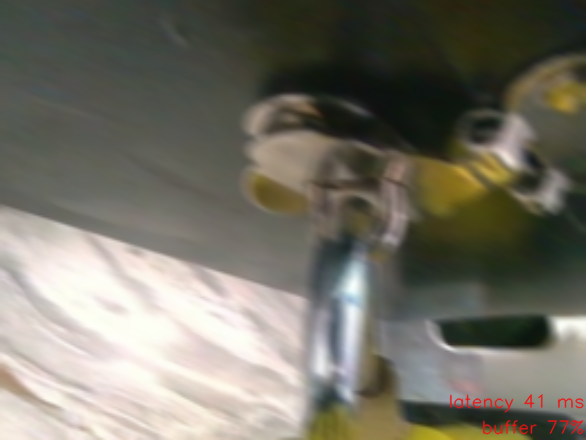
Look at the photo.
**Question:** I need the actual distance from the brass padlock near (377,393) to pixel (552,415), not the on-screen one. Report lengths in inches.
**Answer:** 3.9 inches

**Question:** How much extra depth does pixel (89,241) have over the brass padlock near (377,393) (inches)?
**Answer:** 1.5 inches

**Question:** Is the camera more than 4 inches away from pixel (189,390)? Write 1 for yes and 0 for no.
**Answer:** 1

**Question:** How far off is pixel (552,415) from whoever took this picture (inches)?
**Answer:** 6.3 inches

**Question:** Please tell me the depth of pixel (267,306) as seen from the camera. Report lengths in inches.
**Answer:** 6.4 inches

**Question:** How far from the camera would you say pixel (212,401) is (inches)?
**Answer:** 5.8 inches

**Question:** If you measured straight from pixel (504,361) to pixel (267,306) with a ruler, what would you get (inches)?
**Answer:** 3.2 inches

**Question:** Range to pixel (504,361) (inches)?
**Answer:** 7.4 inches

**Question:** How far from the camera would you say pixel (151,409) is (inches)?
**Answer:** 5.3 inches

